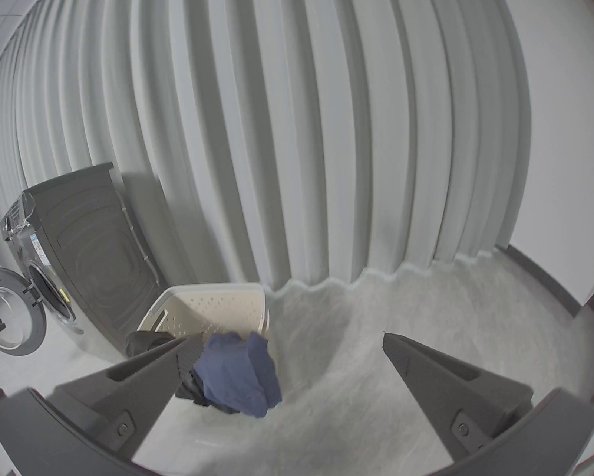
Input: What's the z-distance of pixel 162,269 from the camera?
Output: Somewhere near 91.7 cm.
Input: Estimate the distance from the camera to the blue garment at pixel 236,373.
Output: It's 34.3 cm away.
Input: Compare pixel 330,395 with pixel 329,226: which one is closer to the camera?
Output: pixel 330,395
Input: What's the spatial distance between pixel 413,131 and the blue garment at pixel 236,373?
Output: Approximately 102.2 cm.
Input: Compute the depth of pixel 413,131 in camera coordinates.
Output: 68.2 cm or so.
Input: Find the real distance, not the image one, between pixel 329,226 and pixel 197,311.
Output: My estimate is 68.1 cm.
Input: how far away is pixel 386,113 from the camera in this shot
Output: Around 64.3 cm.
